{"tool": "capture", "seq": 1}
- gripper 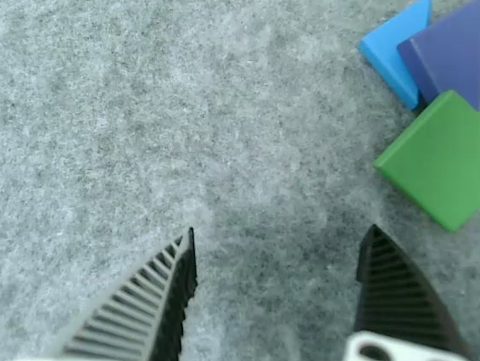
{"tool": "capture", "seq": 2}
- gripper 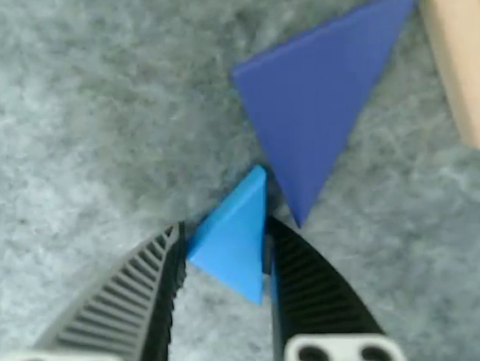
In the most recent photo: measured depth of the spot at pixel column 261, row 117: 10.1 cm
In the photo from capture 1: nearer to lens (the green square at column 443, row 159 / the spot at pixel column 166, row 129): the green square at column 443, row 159
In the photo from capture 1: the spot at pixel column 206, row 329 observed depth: 12.5 cm
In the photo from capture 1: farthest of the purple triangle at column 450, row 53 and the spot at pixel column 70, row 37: the spot at pixel column 70, row 37
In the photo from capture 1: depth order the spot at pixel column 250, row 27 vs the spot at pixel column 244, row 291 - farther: the spot at pixel column 250, row 27
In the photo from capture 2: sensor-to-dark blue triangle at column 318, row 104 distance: 10.0 cm
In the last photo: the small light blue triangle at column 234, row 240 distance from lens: 11.4 cm
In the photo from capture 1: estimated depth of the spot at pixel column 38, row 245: 14.3 cm
